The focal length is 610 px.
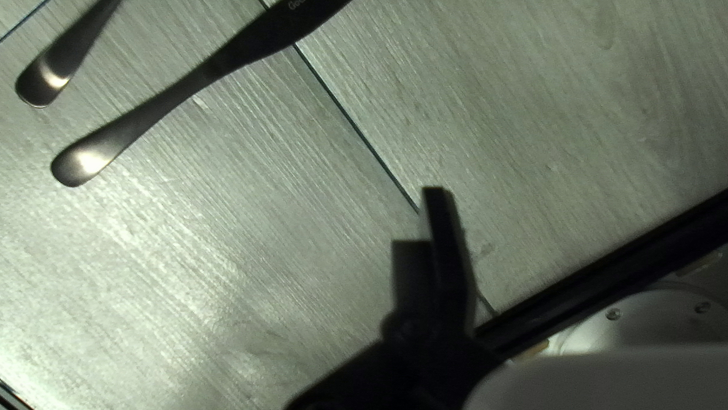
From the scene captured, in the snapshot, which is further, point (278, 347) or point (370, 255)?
point (278, 347)

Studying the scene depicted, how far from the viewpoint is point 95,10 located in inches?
12.66

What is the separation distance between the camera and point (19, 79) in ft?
1.110

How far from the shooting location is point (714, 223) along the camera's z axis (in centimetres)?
36.7

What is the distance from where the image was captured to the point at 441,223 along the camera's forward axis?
0.428ft

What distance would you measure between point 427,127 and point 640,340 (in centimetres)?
18.7

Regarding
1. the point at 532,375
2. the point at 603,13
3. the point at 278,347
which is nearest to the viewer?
the point at 532,375

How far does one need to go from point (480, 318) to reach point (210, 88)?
8.81 inches

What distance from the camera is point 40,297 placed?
400 millimetres

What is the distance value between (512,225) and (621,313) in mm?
95

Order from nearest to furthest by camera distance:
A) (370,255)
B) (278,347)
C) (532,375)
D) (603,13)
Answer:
(532,375), (603,13), (370,255), (278,347)

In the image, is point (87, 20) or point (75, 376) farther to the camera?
point (75, 376)

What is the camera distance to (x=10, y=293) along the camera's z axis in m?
0.400

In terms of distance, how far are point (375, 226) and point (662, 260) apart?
7.02 inches

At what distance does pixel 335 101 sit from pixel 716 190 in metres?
0.234

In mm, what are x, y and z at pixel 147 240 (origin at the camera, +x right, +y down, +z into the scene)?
(-133, 22, 382)

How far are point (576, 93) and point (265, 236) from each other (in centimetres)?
20.0

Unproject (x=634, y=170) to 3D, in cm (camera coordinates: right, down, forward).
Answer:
(16.0, -2.0, 36.1)

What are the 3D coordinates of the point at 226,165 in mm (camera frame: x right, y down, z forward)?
(-80, -23, 360)

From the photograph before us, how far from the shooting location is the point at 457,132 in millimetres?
351

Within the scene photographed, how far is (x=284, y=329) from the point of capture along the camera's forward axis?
1.349 feet

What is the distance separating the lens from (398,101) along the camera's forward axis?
0.343 metres

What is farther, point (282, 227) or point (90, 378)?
point (90, 378)
